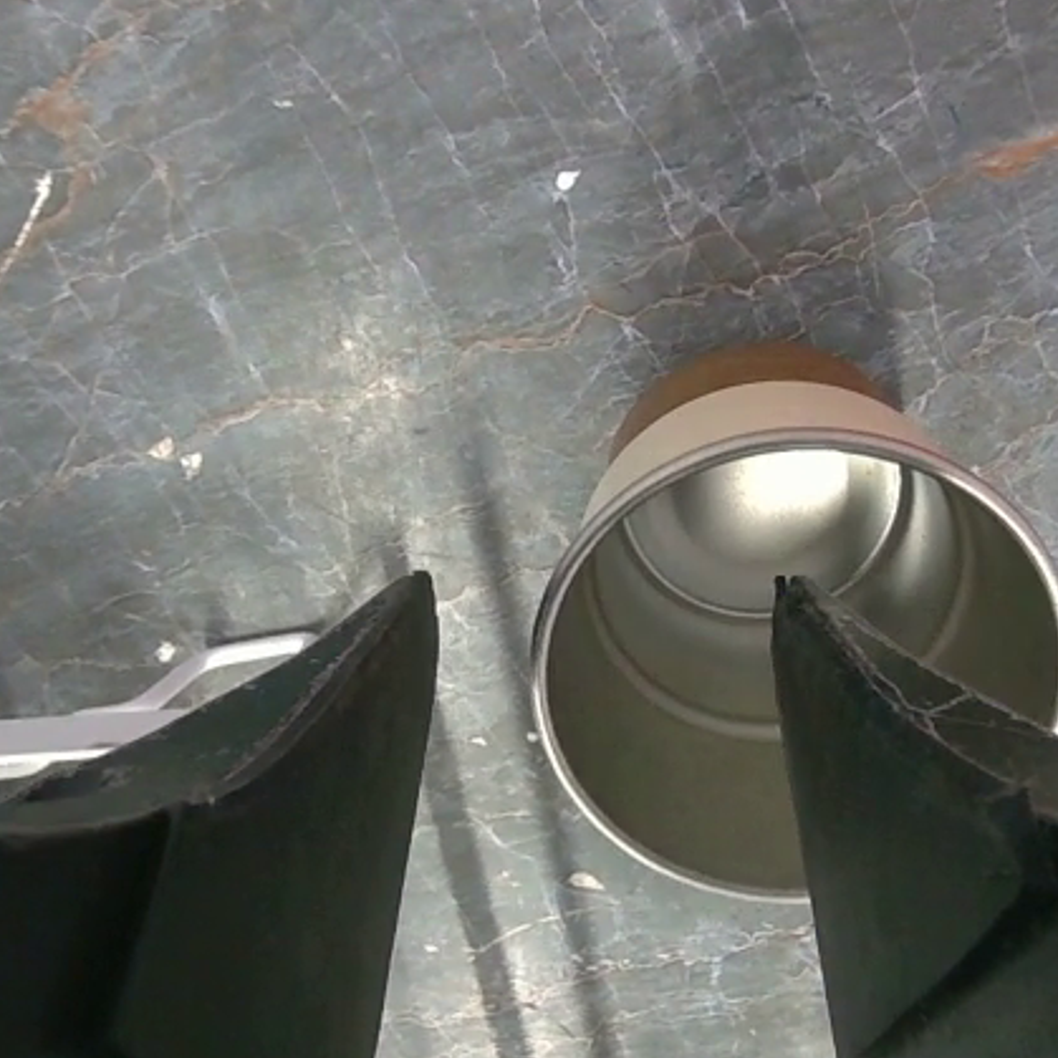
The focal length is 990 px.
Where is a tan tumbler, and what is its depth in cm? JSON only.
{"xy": [847, 518], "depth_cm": 22.0}
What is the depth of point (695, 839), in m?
0.158
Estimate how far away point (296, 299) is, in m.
0.210
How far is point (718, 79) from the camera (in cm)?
19.0
